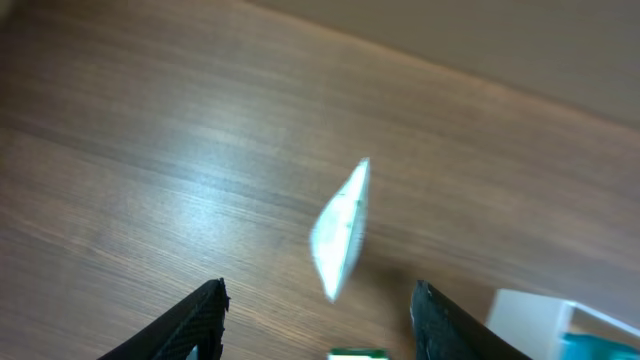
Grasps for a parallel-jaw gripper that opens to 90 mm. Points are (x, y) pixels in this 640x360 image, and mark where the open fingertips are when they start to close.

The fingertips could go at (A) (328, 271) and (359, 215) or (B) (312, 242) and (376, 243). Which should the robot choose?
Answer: B

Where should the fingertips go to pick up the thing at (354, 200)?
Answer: [[310, 226], [377, 235]]

